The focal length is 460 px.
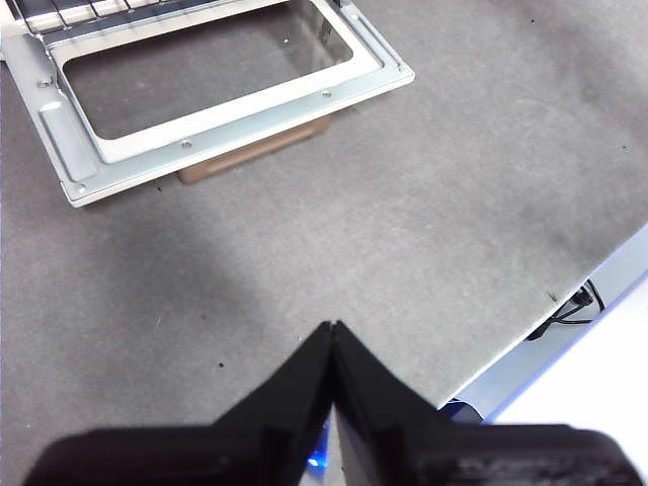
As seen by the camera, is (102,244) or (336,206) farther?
(336,206)

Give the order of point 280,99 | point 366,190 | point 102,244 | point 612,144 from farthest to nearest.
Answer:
point 612,144 > point 366,190 > point 280,99 > point 102,244

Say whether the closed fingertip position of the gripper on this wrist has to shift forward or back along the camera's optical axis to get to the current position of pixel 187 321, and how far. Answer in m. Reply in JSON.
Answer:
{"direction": "forward", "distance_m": 0.201}

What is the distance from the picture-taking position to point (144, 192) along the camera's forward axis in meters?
0.360

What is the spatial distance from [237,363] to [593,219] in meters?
0.342

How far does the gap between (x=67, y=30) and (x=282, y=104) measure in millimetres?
183

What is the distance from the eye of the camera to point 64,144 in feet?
1.028

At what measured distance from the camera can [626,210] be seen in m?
0.437

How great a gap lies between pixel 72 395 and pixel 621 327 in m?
0.417

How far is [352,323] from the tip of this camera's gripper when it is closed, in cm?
22.4

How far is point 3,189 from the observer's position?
342 mm

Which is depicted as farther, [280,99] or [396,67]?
[396,67]

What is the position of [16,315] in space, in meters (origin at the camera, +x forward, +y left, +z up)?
(0.306, 0.209, -0.048)

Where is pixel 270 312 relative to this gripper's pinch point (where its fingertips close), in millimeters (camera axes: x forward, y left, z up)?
(214, 46, -21)

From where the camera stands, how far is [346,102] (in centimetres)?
37.5

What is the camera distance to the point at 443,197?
1.336 ft

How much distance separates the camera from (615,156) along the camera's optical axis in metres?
0.464

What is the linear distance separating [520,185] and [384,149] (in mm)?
132

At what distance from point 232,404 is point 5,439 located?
13.4 cm

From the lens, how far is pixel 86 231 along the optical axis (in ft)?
1.112

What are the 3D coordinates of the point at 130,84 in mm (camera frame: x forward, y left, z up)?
(401, 175, 138)

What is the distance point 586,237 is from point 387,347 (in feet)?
0.718

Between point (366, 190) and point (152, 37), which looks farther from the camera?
point (152, 37)

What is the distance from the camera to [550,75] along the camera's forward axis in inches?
19.65

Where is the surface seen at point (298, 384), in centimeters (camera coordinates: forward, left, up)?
(9.3, 0.7, -2.8)

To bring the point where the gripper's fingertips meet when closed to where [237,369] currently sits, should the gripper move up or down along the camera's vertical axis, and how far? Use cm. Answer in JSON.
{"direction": "down", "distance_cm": 5.7}

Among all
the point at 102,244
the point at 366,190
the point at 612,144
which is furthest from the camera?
the point at 612,144
